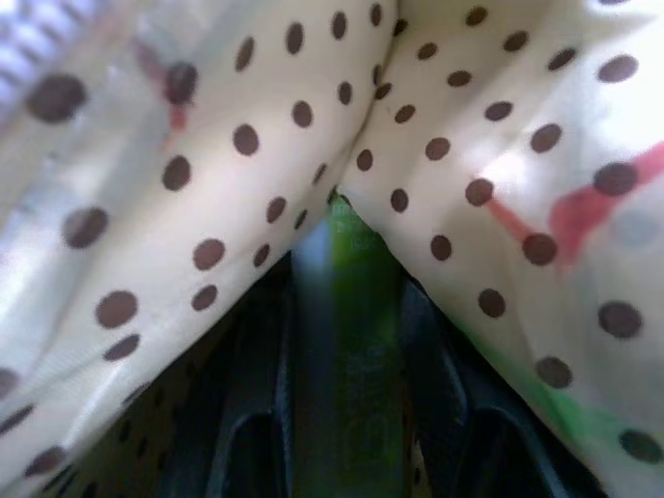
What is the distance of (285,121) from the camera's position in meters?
0.060

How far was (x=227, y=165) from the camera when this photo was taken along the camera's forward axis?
57 millimetres

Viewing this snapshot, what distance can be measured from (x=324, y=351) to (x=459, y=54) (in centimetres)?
6.1

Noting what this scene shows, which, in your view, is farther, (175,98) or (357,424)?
(357,424)

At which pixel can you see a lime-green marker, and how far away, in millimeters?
[359,341], 86 millimeters

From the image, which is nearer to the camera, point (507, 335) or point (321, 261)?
point (507, 335)

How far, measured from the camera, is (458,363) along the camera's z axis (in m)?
0.065

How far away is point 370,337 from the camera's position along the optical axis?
87mm

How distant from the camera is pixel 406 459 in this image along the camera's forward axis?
89 mm

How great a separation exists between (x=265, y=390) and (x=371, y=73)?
2.18 inches

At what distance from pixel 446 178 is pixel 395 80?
24mm

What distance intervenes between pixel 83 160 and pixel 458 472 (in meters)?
0.068

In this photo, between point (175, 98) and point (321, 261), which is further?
point (321, 261)

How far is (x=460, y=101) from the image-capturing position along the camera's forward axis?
6.6cm

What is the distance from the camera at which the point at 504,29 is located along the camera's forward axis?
0.211ft

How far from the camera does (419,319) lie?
0.076 metres

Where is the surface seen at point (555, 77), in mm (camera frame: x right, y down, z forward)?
(32, -24, 57)

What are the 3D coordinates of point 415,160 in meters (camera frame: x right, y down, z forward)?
(0.015, -0.015, 0.070)
